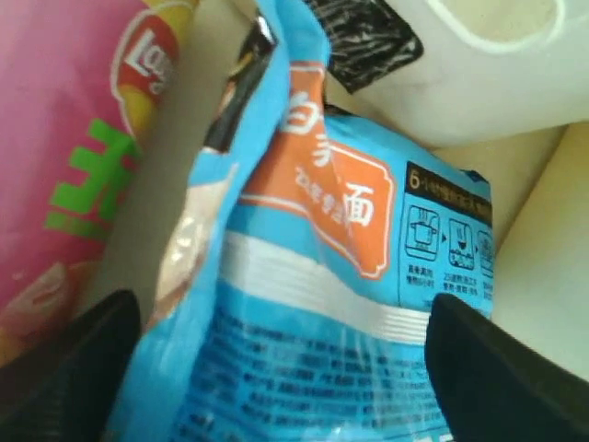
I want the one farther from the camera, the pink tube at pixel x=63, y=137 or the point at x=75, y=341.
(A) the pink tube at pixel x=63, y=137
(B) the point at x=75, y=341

(A)

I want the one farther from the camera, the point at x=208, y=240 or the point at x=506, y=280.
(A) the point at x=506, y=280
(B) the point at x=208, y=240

(A)

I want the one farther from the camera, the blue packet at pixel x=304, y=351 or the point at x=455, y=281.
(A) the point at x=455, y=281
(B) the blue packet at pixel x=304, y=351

(A)

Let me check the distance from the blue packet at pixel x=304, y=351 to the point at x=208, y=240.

3.1 centimetres

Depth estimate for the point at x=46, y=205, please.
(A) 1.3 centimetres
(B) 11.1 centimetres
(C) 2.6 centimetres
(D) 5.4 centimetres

(B)

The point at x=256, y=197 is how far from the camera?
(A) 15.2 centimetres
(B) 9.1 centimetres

(B)

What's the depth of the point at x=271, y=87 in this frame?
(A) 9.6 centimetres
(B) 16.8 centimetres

(A)

